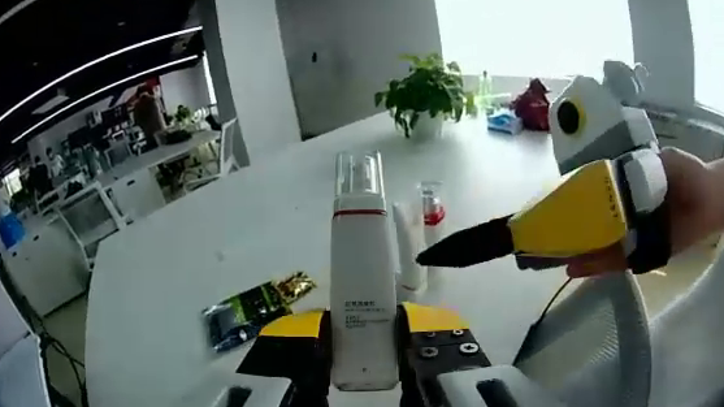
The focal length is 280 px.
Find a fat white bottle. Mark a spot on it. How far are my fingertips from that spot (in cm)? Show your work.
Where the fingertips would meet: at (354, 286), depth ≈ 12.4 cm
Fat white bottle: at (364, 363), depth ≈ 9.0 cm
Ahead = object depth - fingertip depth = 9.0 - 12.4 = -3.4 cm
Right of the fingertips ≈ 0.4 cm
Down from the fingertips ≈ 2.0 cm
Straight-line distance = √(ahead² + right² + down²) = √((-3.4)² + 0.4² + 2.0²) = 4.0 cm
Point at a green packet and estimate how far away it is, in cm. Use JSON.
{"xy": [234, 320], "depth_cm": 39.0}
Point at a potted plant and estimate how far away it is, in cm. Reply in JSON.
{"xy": [430, 95], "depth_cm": 96.4}
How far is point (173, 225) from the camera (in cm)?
75.6
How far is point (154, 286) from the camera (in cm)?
48.2
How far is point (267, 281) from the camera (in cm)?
48.0
